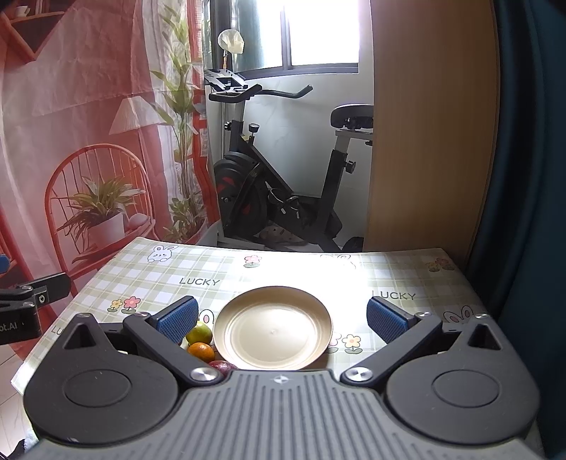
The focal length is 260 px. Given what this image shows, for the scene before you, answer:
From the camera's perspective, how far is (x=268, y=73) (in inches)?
55.00

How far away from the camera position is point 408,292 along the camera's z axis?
0.486m

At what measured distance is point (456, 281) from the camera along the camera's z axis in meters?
0.493

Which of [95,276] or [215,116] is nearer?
[95,276]

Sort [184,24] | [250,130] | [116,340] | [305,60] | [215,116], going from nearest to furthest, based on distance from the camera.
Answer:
1. [116,340]
2. [184,24]
3. [250,130]
4. [305,60]
5. [215,116]

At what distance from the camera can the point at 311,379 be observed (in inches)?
2.18

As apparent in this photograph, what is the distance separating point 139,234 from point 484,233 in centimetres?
105.5

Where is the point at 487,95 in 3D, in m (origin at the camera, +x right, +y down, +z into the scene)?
(0.453, -0.304, 0.385)

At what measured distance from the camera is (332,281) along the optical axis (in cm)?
53.9

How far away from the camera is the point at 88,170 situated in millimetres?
648

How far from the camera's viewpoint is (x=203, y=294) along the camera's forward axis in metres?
0.521

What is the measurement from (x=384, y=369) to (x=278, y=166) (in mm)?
1566

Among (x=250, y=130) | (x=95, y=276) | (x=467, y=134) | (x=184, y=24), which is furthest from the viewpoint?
(x=250, y=130)

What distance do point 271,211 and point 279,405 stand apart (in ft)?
4.510

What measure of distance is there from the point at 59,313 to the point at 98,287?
0.264 metres

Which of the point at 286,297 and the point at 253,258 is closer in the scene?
the point at 286,297

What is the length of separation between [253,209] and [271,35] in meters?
1.132

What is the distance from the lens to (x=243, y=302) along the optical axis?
47.4cm

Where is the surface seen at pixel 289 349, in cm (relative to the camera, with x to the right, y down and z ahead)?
(1.3, 18.2, 39.2)

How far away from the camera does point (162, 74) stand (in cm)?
82.6

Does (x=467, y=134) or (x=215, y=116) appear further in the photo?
(x=215, y=116)

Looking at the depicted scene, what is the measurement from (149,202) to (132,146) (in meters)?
0.219

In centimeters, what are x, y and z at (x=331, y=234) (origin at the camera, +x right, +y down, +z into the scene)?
(24.4, 0.1, 124.8)
